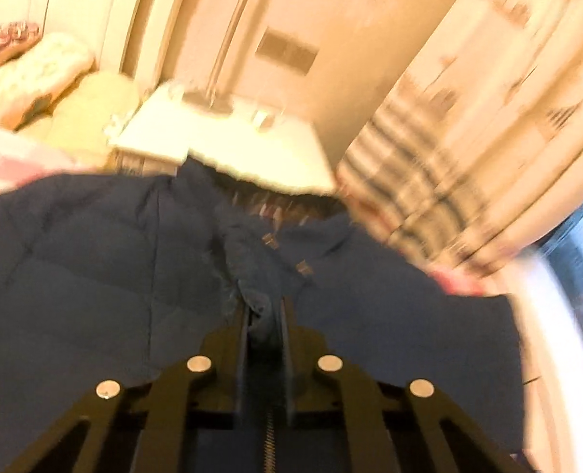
[request] I need to know: is the spot at pixel (492, 357) over 20 cm from the camera?
[reply] yes
[request] What's the range from the camera to the jacket near (74, 264)? [cm]
Not visible? Then just say "n/a".
[reply] 16.6
[request] In this image, is the spot at pixel (420, 319) over 10 cm away from the camera?
[reply] yes
